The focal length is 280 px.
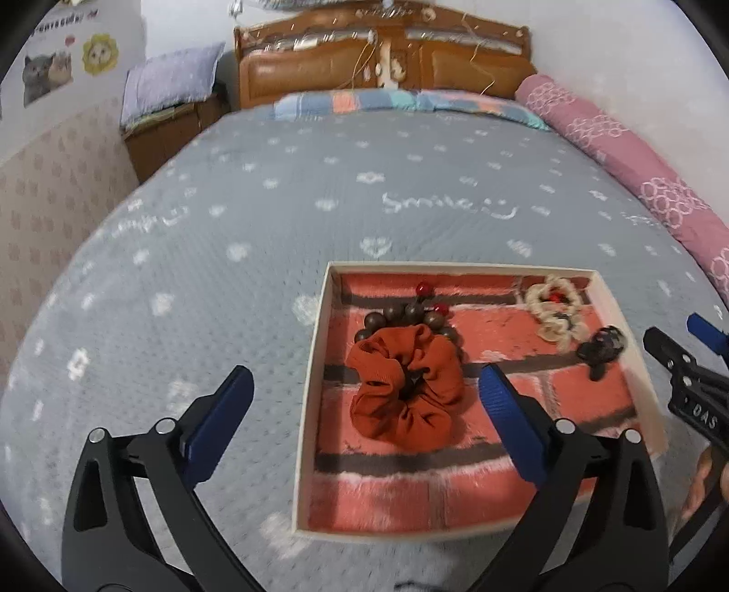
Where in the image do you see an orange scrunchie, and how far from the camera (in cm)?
(406, 387), 18.6 cm

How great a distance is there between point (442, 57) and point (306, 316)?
5.373 ft

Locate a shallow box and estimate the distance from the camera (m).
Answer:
(315, 374), 0.210 m

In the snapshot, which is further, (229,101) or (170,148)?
(229,101)

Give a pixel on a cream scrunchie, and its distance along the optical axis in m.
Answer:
(554, 308), 0.247 m

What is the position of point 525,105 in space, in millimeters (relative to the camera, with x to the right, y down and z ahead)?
(860, -988, 1083)

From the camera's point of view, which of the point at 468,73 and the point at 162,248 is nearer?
the point at 162,248

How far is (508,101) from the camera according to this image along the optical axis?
1.136 meters

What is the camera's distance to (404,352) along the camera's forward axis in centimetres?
19.5

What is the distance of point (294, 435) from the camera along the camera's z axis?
19.8cm

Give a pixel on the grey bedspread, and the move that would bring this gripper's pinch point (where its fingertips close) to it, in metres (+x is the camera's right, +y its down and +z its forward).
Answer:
(274,219), offset (-0.141, -0.146, 0.285)

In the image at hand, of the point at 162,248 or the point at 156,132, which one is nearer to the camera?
the point at 162,248

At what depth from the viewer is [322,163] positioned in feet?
1.889

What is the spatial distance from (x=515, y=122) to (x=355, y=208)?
1.120 meters

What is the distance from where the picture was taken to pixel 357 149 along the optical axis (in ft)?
2.084

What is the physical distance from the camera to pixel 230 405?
8.8cm

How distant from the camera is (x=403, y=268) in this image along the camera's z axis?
0.920 feet

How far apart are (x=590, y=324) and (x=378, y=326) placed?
25.4 cm

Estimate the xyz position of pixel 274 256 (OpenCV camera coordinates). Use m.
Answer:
(-0.116, -0.044, 0.351)

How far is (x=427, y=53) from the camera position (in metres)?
1.118

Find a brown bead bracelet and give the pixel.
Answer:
(410, 317)

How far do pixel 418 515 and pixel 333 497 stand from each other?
0.063 meters
